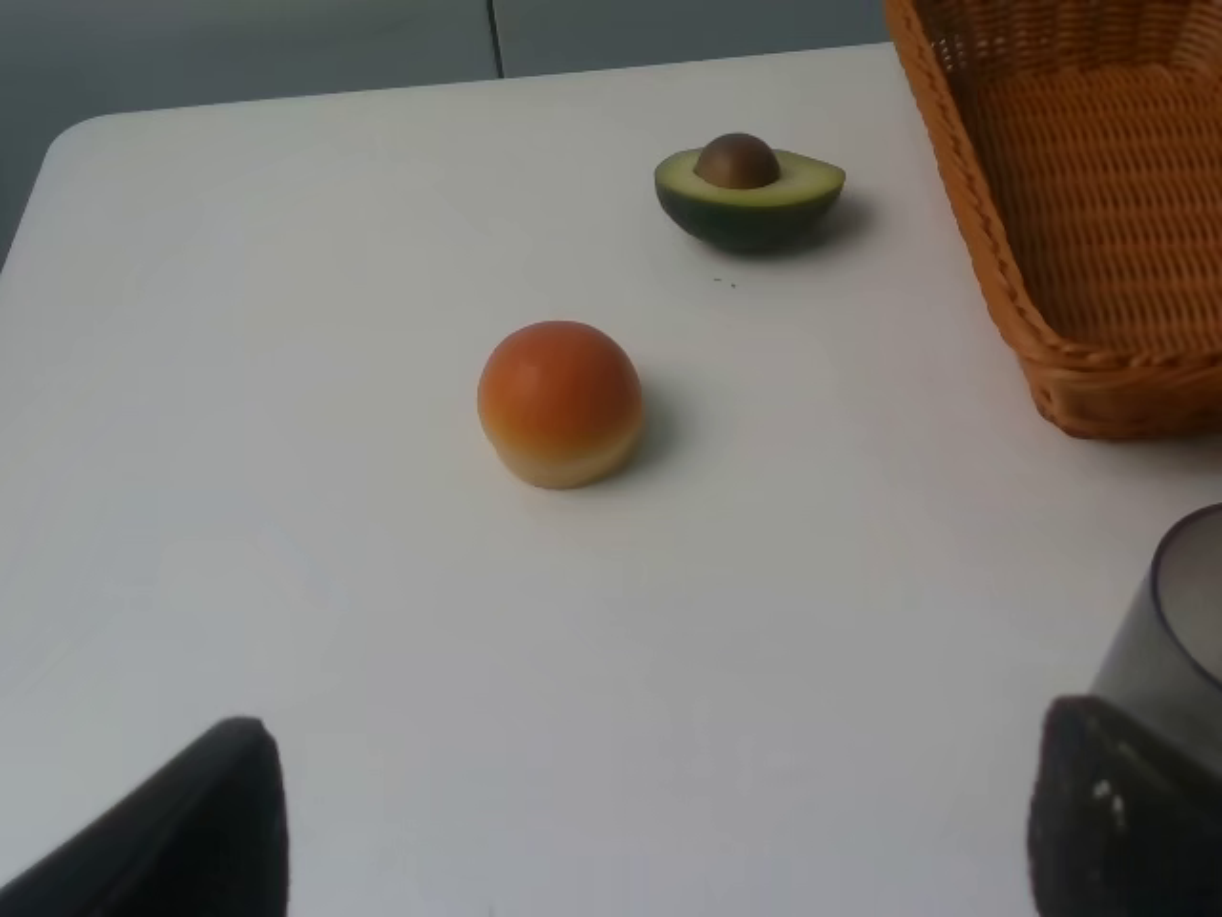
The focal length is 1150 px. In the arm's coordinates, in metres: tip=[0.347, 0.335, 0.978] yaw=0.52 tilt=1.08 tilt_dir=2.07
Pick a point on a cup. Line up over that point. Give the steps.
Cup: pixel (1182, 608)
Where the gripper would land: below the image
Error right in the image ≈ 0.166 m
Error up in the image ≈ 0.123 m
Image right, in the arm's axes = (cos(yaw), sin(yaw)) = (cos(0.52), sin(0.52)) = (0.868, 0.497)
Image up, in the arm's axes = (-sin(yaw), cos(yaw)) = (-0.497, 0.868)
Move = error right × image right + error up × image up = 0.166 × (0.868, 0.497) + 0.123 × (-0.497, 0.868) = (0.083, 0.189) m
Goal = tip + move = (0.347, 0.335) + (0.083, 0.189) = (0.430, 0.524) m
Length of the move = √(0.083² + 0.189²) = 0.206 m
Lined up before moving (within 0.02 m)? 0.206 ≥ 0.02, so no
